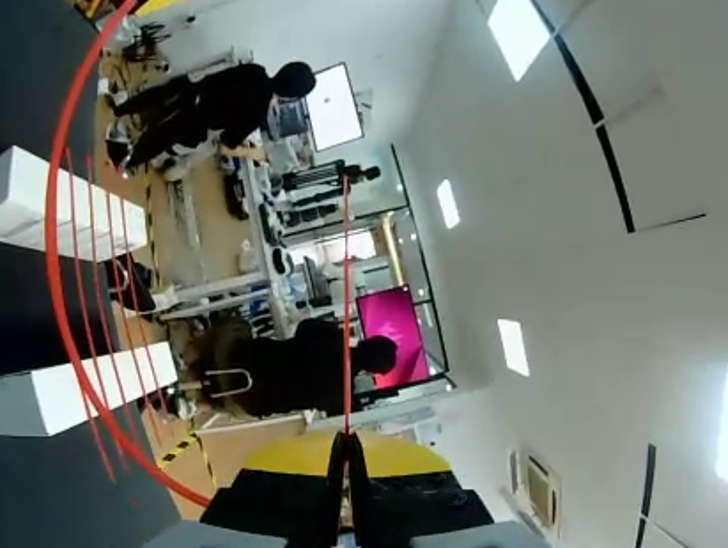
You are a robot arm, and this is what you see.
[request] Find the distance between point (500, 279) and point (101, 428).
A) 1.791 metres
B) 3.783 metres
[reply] B
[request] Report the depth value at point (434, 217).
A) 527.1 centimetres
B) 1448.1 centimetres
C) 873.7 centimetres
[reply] A
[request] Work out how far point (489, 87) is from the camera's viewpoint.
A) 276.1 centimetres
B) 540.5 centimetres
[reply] A
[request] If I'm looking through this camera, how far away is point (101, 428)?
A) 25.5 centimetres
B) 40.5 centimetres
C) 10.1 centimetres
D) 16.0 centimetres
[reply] B
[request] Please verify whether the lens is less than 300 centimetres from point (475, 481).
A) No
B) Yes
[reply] A
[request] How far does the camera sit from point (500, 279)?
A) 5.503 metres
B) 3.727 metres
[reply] B
